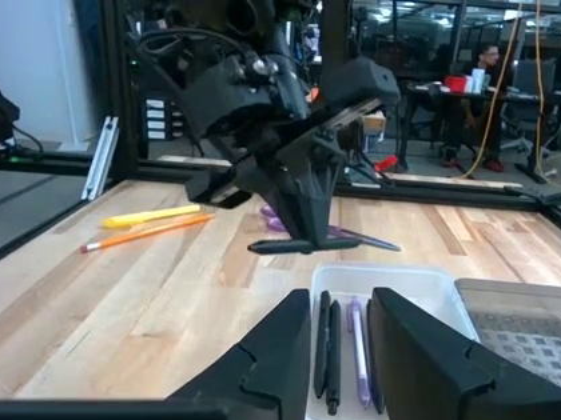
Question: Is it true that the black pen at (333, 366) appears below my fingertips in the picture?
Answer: Yes.

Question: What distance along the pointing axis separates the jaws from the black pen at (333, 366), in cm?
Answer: 18.8 centimeters forward.

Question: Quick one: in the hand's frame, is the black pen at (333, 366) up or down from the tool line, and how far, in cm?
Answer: 15.6 centimeters down.

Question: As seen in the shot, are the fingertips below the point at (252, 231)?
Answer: Yes.

